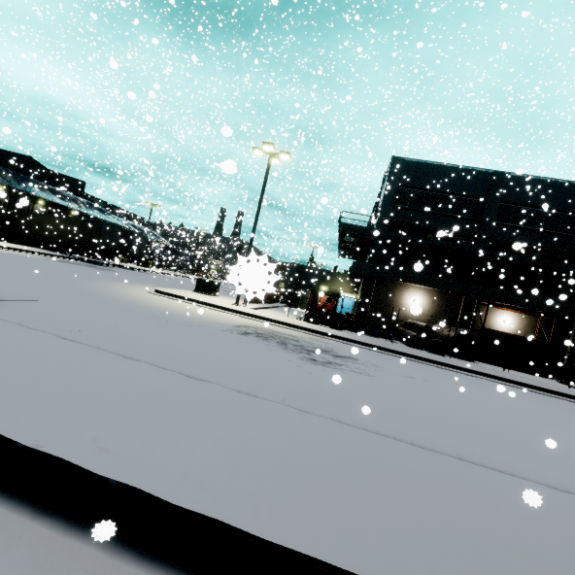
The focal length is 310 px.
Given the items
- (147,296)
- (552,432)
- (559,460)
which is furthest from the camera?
(147,296)

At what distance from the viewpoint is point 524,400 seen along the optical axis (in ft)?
37.5

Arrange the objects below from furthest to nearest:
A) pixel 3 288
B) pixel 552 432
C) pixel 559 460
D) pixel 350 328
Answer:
pixel 350 328 → pixel 3 288 → pixel 552 432 → pixel 559 460

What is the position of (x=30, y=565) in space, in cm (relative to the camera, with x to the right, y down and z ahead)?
(-171, 185, 202)

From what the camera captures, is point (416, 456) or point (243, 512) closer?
point (243, 512)

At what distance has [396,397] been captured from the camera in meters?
7.68

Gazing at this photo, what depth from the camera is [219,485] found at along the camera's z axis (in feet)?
8.33

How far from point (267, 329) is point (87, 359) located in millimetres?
9768

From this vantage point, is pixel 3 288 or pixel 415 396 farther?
pixel 3 288

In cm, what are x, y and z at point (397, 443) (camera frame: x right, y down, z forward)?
(149, 212, 424)

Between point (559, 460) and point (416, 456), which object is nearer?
point (416, 456)

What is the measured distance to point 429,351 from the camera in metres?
20.2

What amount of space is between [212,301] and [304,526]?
16.9 meters

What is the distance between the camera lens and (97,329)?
7382 millimetres

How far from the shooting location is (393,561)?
2.20 metres

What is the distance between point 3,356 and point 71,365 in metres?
0.80

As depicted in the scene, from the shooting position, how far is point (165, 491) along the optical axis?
2334 millimetres

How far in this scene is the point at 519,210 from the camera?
1002 inches

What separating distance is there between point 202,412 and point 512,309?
1037 inches

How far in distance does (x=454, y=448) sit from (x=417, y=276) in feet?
73.2

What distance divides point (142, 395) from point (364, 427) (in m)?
3.04

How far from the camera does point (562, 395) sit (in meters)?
14.3

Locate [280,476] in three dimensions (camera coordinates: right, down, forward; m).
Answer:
(-0.07, 1.75, 2.87)
